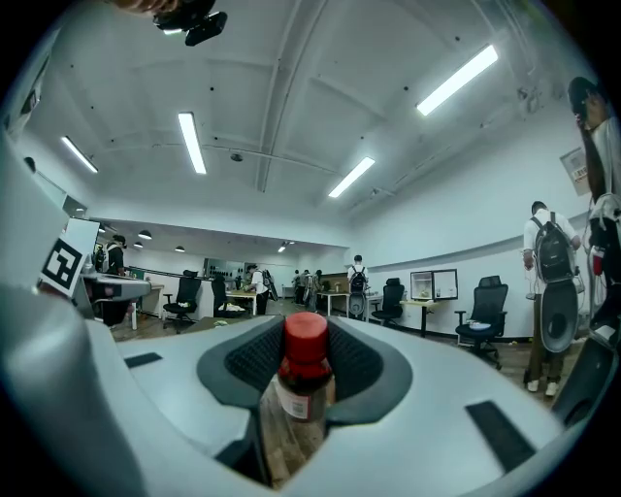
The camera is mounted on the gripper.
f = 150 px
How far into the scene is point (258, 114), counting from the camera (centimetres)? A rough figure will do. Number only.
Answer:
179
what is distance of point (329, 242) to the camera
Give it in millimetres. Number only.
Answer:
4085
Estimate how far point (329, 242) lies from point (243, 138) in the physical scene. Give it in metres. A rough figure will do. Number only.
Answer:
3.21
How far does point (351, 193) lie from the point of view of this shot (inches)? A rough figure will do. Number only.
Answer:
143
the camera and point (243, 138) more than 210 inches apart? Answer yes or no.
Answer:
No.
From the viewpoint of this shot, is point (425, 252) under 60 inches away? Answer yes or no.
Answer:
No.
